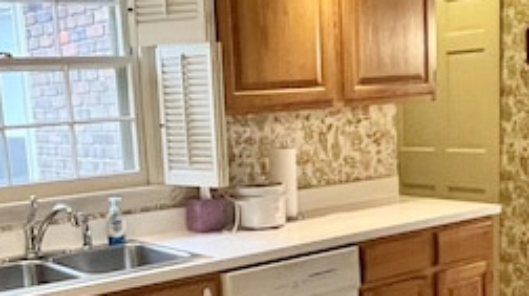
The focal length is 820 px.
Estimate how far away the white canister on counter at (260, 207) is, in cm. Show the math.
Edges: (235, 207), (286, 207)
Actual size ≈ 20.2 cm
Size in the image = 286 − 235 = 51 px
Distance from the camera = focal length × actual size / size in the image = 820 × 20.2 / 51 = 324.8 cm
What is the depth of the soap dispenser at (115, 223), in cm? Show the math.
Edges: (113, 196), (116, 245)
Actual size ≈ 18.0 cm
Size in the image = √((116 − 113)² + (245 − 196)²) = 49 px
Distance from the camera = focal length × actual size / size in the image = 820 × 18.0 / 49 = 301.2 cm
